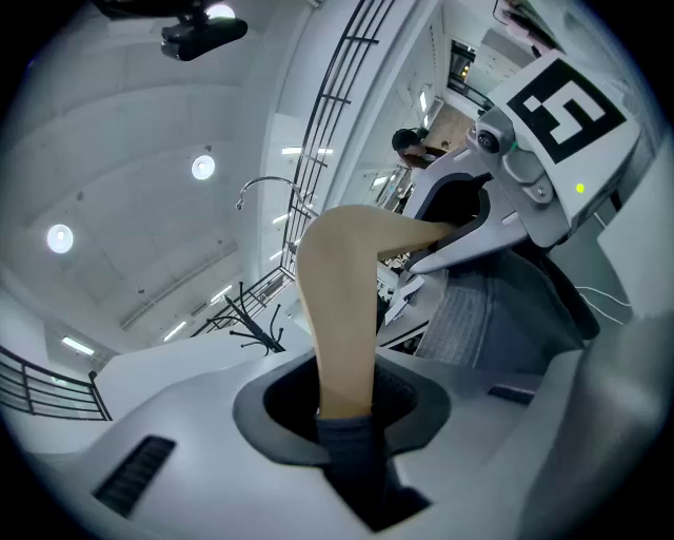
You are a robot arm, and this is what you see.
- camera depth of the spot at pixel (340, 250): 9.5 centimeters
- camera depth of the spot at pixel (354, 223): 10.0 centimeters
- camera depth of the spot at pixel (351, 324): 8.4 centimeters
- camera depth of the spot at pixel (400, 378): 5.9 centimeters
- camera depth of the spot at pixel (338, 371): 7.6 centimeters
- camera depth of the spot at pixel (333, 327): 8.2 centimeters
